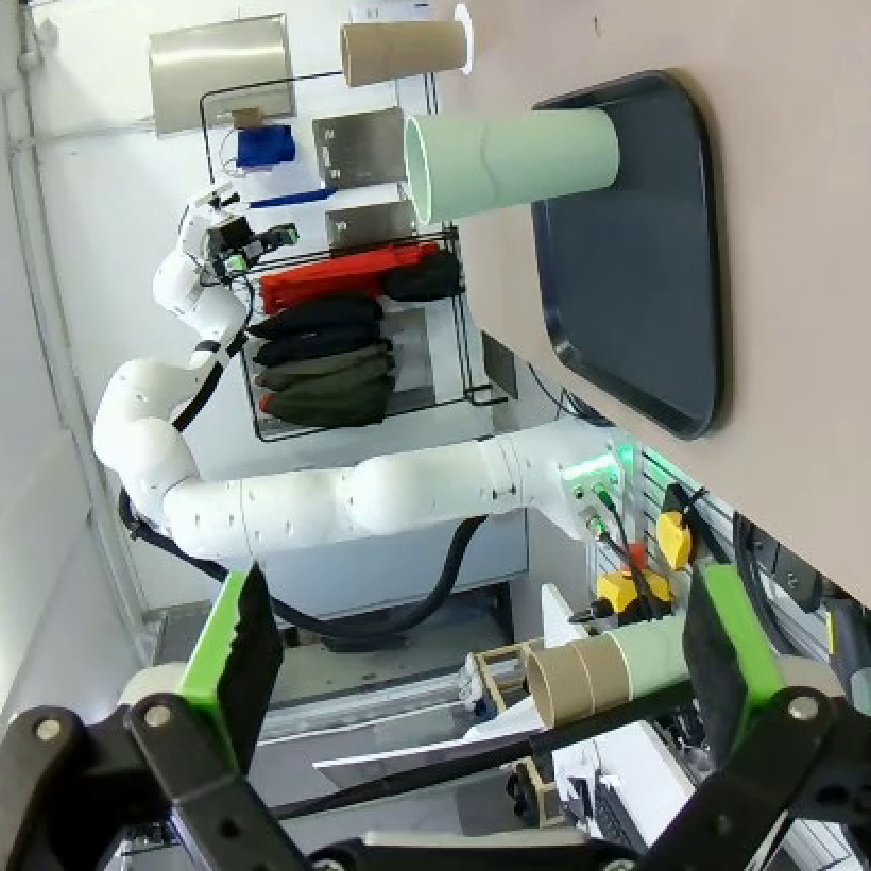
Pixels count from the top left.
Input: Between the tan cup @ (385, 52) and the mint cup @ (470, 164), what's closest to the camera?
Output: Should be the mint cup.
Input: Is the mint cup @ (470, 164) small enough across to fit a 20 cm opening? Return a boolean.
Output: True
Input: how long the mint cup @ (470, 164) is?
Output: I'd say 17.1 cm.
